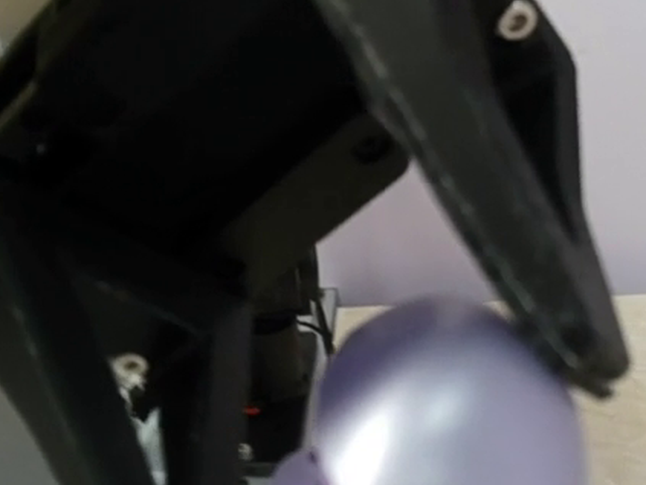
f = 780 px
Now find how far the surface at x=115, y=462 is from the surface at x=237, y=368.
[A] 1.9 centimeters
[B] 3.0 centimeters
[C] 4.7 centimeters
C
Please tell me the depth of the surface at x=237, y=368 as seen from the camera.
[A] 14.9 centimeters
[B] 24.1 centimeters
A
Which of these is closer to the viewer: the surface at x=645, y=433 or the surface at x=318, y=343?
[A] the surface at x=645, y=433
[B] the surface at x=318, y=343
A
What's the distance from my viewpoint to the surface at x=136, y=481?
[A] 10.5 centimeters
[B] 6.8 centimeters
A
